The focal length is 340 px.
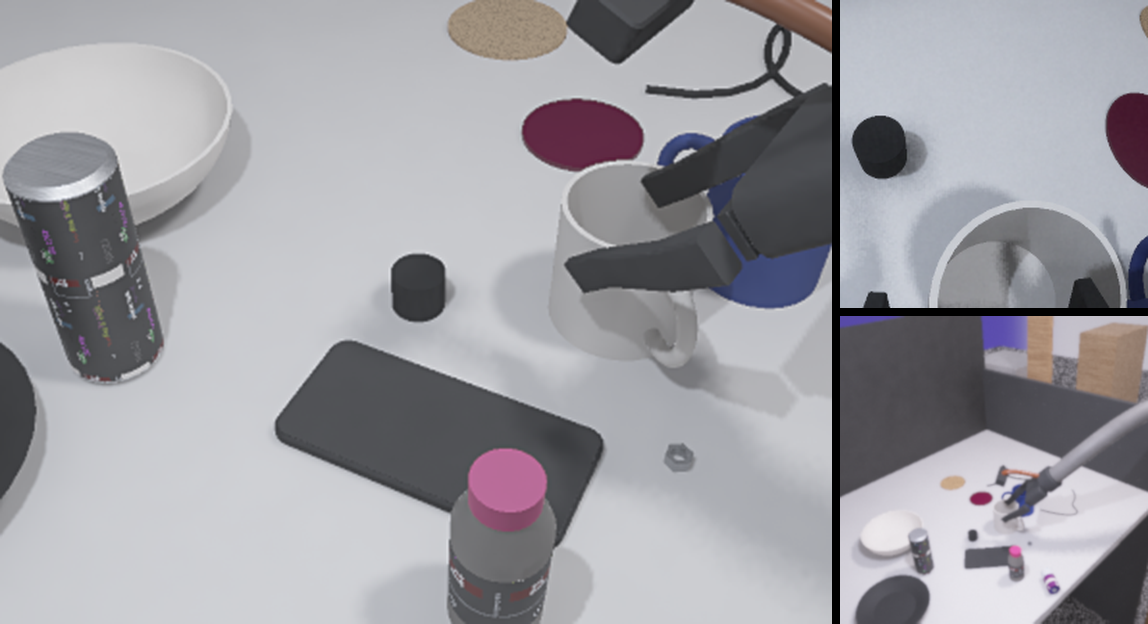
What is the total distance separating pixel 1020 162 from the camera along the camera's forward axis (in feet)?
0.755

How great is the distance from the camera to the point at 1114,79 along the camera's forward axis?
0.925 feet

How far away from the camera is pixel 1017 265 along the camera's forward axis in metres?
0.196

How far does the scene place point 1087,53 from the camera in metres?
0.289

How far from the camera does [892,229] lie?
0.639 feet

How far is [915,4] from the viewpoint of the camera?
27.9 centimetres

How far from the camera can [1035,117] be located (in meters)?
0.248

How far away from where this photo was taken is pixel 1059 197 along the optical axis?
0.225 meters
